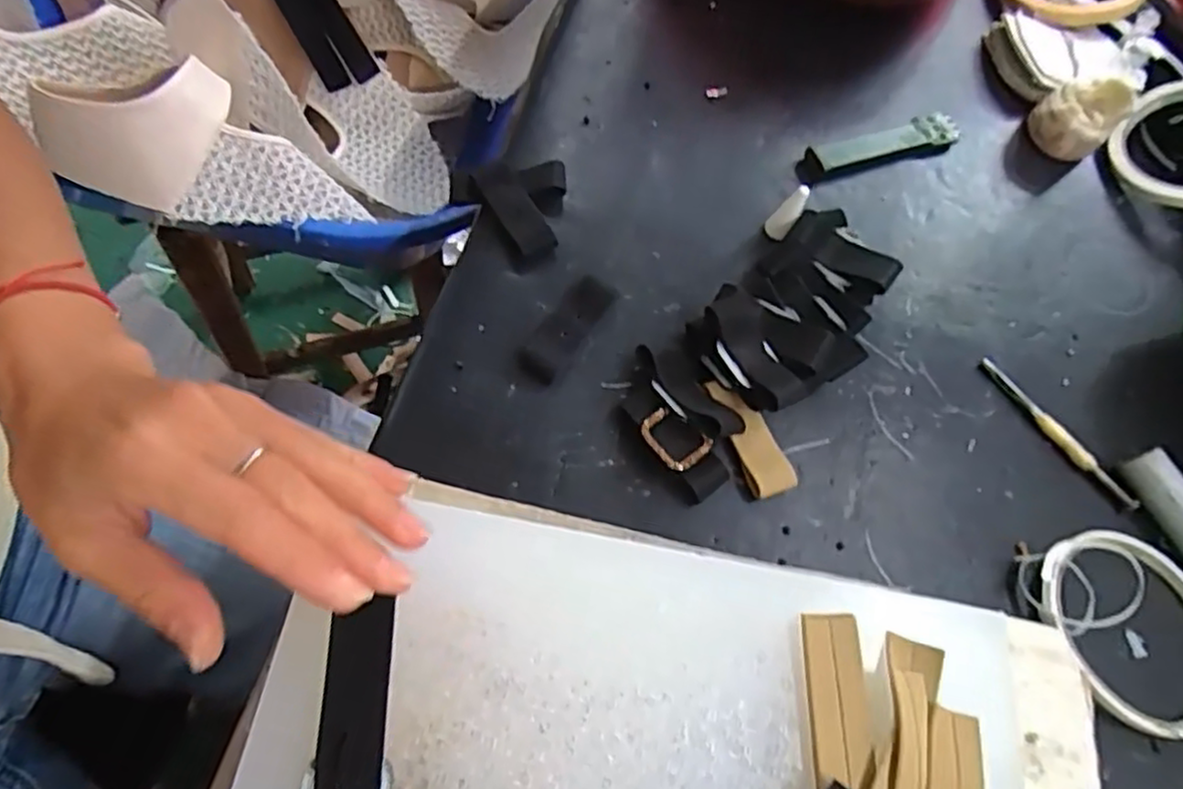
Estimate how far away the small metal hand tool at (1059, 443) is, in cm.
34.9
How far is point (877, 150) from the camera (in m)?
0.410
